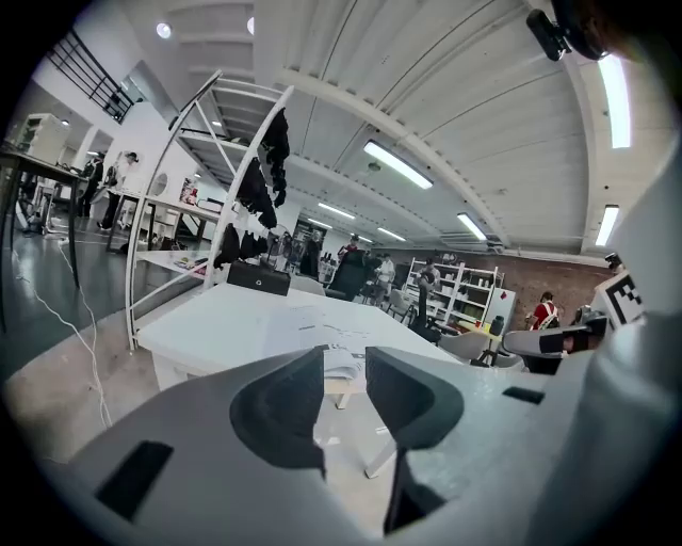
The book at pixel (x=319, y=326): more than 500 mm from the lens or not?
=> no
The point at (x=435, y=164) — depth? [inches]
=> Roughly 71.1 in from the viewpoint.
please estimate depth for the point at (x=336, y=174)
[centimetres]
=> Its depth is about 315.3 cm.
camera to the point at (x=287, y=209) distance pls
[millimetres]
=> Depth: 4220 mm.
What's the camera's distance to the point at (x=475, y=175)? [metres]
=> 1.817 m, roughly.
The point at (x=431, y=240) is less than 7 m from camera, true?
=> yes
